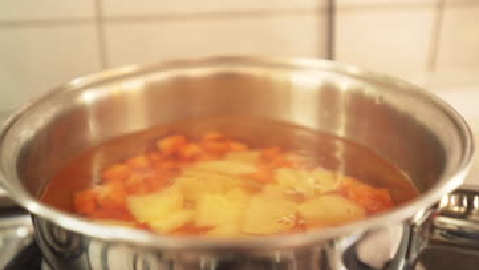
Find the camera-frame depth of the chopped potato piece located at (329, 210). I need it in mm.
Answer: 419 millimeters
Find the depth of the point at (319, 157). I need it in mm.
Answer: 480 millimeters
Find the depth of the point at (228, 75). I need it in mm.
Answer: 518 millimeters
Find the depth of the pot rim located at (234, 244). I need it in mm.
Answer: 320 millimeters
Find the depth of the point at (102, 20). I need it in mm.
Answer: 565 millimeters
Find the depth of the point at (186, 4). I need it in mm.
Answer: 569 millimeters
